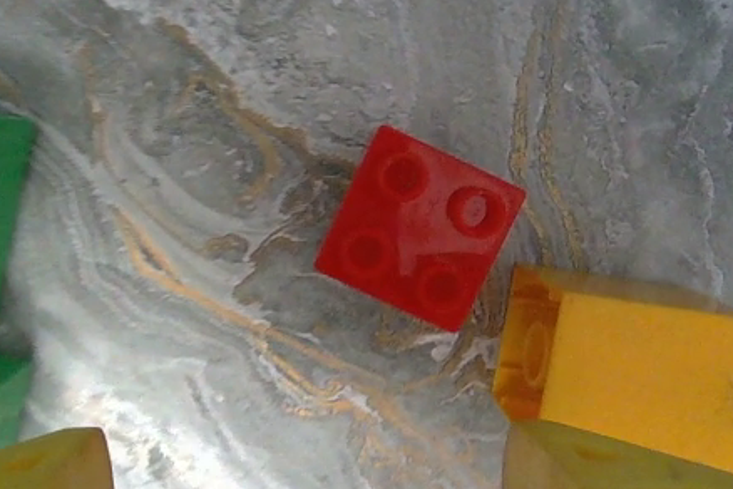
(1) Suppose the red lego @ (420, 225) is centered in the frame; which way should the camera turn to center the yellow lego @ (636, 367) instead, right or left?
Solution: right
(2) If the arm must stay on the far side of the yellow lego @ (636, 367) from the red lego @ (420, 225), which side of the yellow lego @ (636, 367) should it be on, right or left?
Solution: right
